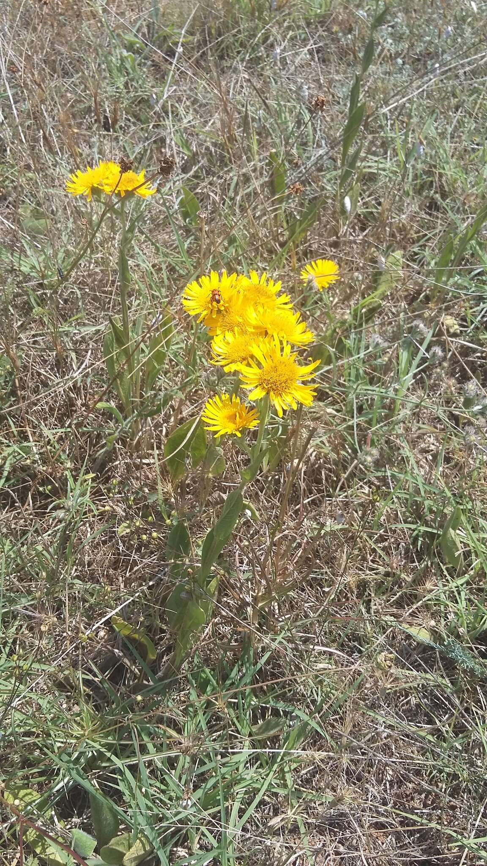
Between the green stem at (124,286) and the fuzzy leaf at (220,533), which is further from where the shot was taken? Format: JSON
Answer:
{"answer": "green stem"}
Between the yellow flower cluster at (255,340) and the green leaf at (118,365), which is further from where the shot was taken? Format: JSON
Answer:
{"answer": "green leaf"}
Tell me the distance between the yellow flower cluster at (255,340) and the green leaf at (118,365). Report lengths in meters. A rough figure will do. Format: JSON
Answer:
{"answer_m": 0.19}
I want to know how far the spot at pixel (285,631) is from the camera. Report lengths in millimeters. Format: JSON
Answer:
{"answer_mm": 573}
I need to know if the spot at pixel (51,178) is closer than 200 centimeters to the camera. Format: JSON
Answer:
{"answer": true}
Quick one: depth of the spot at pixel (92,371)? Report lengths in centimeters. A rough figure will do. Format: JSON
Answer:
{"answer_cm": 68}
